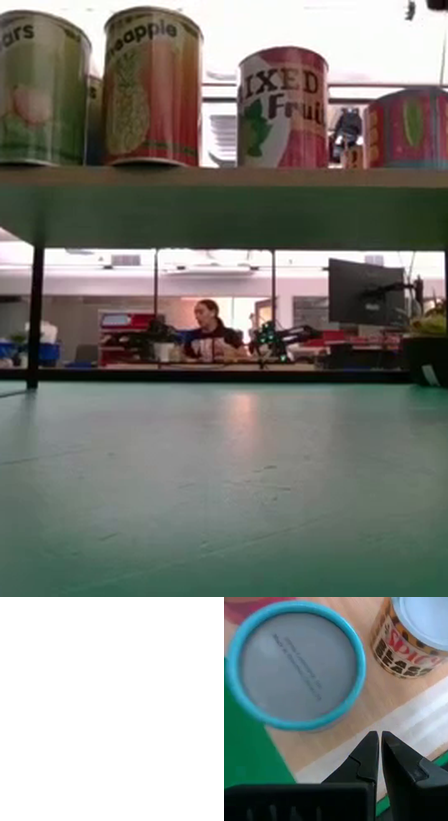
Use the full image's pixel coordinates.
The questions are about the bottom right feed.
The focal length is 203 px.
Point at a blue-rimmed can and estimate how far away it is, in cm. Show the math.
Pixel: (297, 661)
Opposite edges: (227, 658), (364, 674)
Size in the image = √((364 - 227)² + (674 - 658)²) = 138 px
Actual size ≈ 6.5 cm
Depth = focal length × actual size / size in the image = 203 × 6.5 / 138 = 9.6 cm
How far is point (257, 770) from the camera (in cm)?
27.5
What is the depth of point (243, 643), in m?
0.098
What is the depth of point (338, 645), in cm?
10.6
